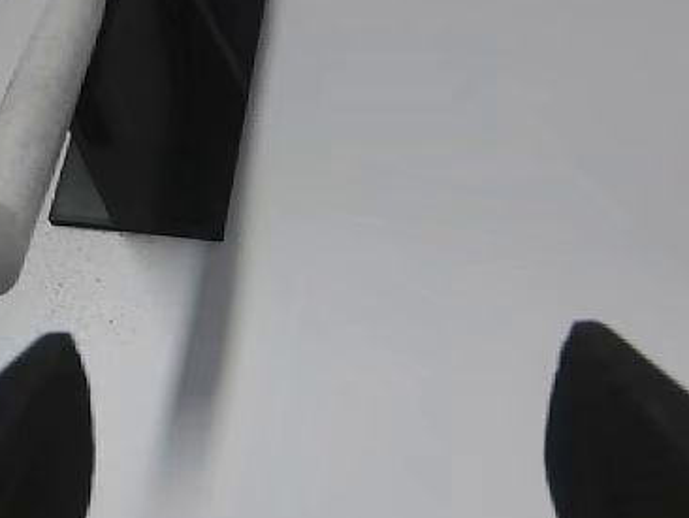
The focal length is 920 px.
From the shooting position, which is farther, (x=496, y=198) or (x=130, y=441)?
(x=496, y=198)

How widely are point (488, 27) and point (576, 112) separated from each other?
0.06 metres

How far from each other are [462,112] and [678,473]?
36.4cm

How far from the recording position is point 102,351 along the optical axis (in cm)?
39.0

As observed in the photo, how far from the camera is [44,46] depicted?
0.28m

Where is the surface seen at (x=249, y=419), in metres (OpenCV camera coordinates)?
(-0.039, 0.065, 0.380)

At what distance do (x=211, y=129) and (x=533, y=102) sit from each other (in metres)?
0.15

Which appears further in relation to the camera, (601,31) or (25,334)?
(601,31)

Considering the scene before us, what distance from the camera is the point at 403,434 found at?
379 millimetres

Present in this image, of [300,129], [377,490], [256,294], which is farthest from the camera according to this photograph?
[300,129]

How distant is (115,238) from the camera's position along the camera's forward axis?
1.351 feet

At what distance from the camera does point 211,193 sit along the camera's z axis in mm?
418

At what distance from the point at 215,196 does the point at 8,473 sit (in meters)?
0.33

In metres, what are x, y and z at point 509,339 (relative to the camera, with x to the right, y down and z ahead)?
(0.070, 0.034, 0.395)

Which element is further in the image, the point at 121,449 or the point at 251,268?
the point at 251,268

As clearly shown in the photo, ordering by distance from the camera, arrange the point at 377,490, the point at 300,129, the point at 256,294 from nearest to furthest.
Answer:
the point at 377,490 < the point at 256,294 < the point at 300,129

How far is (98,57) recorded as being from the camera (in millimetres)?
309

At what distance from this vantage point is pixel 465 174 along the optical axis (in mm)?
427

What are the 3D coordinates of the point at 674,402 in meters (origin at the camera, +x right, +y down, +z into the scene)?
(0.034, 0.015, 0.097)

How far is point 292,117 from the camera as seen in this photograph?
43.8 cm

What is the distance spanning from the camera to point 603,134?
0.44 m

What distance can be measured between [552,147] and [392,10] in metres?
0.11

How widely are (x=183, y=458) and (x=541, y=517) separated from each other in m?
0.14
